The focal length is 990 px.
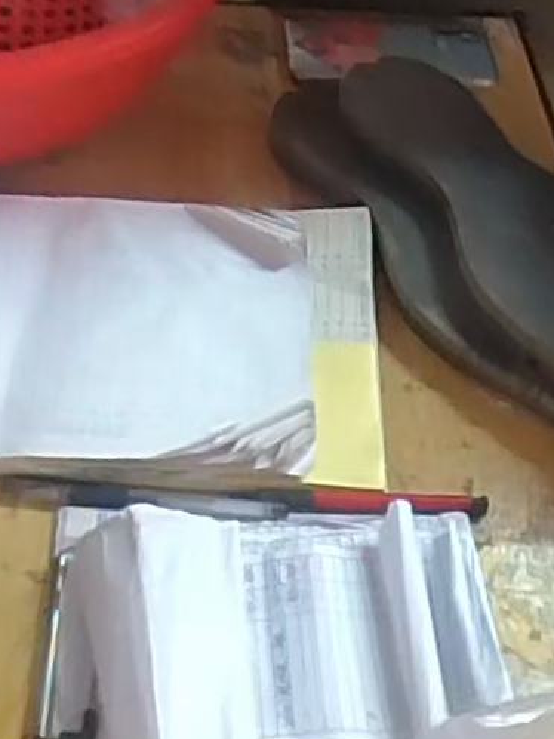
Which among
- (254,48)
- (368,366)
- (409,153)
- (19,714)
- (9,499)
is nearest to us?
(19,714)

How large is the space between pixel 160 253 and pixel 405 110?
7.87 inches

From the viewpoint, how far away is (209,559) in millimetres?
472

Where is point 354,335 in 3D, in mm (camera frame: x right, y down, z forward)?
(47, -21, 603)

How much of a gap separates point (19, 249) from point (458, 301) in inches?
10.21

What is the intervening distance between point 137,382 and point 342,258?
0.17 m

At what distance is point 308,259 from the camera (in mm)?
624

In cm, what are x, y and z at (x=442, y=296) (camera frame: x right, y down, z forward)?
(9.7, -4.3, 58.4)

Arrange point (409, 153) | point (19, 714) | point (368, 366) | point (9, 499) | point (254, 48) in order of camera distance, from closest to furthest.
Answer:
point (19, 714) → point (9, 499) → point (368, 366) → point (409, 153) → point (254, 48)

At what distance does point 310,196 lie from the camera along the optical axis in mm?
658

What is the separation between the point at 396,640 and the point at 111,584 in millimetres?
138

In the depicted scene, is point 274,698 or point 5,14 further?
point 5,14

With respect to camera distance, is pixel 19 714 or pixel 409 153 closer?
pixel 19 714

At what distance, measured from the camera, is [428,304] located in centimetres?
59.0

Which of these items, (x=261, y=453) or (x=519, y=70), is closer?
(x=261, y=453)

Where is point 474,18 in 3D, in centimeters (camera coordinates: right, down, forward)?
(17.2, -30.7, 85.8)

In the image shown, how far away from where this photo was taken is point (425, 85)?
69.2cm

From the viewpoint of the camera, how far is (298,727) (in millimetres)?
446

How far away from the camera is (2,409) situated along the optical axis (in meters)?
0.51

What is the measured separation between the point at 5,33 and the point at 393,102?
0.26m

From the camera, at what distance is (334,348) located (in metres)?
0.59

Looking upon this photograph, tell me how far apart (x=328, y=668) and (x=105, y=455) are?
15.4cm

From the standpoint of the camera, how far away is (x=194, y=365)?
22.11 inches
